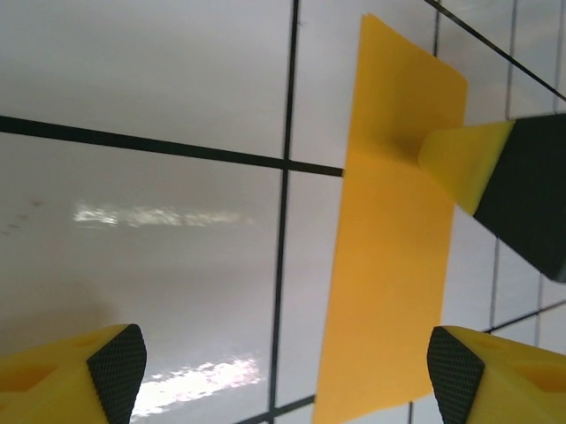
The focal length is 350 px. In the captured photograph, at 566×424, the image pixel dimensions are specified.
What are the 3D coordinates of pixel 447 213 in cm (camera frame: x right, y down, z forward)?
(10.2, 0.0, 21.2)

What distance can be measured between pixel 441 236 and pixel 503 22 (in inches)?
6.42

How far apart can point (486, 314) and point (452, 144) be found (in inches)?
6.93

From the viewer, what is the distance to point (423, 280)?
0.655ft

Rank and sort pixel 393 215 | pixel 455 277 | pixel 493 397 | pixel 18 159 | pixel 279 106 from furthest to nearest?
pixel 455 277, pixel 393 215, pixel 279 106, pixel 18 159, pixel 493 397

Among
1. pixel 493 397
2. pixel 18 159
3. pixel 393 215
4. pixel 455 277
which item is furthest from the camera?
pixel 455 277

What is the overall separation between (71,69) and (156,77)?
0.023 metres

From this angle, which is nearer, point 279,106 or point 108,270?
point 108,270

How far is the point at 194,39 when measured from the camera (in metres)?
0.112

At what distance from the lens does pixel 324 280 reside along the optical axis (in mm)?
153

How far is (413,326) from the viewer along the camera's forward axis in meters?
0.197

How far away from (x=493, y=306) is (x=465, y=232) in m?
0.077

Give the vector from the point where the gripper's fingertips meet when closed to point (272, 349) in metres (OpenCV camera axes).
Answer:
(-0.005, 0.019, 0.044)

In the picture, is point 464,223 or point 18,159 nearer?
point 18,159

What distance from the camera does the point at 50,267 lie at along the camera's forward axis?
0.092 metres

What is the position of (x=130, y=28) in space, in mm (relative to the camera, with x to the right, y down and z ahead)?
(-44, -54, 101)

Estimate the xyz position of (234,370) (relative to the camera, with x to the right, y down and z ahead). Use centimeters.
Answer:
(-1.7, 5.8, 12.8)

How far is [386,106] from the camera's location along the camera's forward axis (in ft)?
0.562

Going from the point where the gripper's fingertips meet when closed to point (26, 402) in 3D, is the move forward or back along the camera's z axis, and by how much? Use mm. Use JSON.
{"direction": "back", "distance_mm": 36}

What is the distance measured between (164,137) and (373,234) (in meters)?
0.108

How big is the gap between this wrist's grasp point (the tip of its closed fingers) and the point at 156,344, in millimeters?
45

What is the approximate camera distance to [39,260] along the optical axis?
0.091 m

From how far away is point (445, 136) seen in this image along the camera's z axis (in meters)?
0.140

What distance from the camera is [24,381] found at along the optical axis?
71mm

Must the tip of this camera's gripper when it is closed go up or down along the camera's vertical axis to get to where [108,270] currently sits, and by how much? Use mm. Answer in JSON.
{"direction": "up", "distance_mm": 18}
